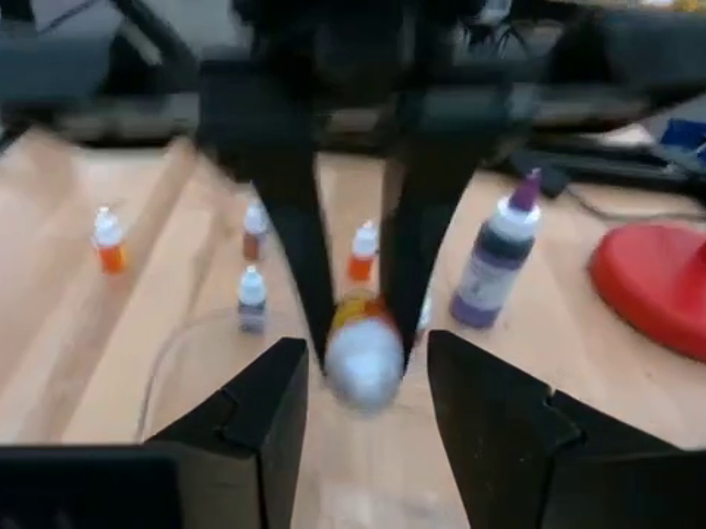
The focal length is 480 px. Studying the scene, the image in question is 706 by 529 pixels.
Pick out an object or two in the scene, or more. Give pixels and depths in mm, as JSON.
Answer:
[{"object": "white cap", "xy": [362, 360], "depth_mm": 114}]

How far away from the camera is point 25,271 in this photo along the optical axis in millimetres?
340

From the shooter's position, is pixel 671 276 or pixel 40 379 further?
pixel 671 276

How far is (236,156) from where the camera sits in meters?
0.120

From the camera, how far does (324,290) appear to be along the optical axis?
136mm

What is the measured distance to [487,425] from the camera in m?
0.077

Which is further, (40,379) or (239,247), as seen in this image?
(239,247)

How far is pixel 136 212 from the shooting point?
1.337 feet

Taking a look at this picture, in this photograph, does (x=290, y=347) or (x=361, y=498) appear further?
(x=361, y=498)

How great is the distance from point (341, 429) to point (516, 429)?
0.736 feet

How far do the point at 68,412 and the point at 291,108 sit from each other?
242mm

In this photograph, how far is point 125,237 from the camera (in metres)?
0.381

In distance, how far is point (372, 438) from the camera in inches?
10.88

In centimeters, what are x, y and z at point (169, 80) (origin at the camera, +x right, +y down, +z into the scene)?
(-4.7, -4.7, 11.7)

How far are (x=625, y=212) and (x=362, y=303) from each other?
1.565 ft

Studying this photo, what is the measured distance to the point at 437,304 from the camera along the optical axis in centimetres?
36.7

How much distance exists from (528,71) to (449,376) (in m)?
0.084

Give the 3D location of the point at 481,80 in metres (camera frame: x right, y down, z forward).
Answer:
(0.033, -0.048, 0.125)
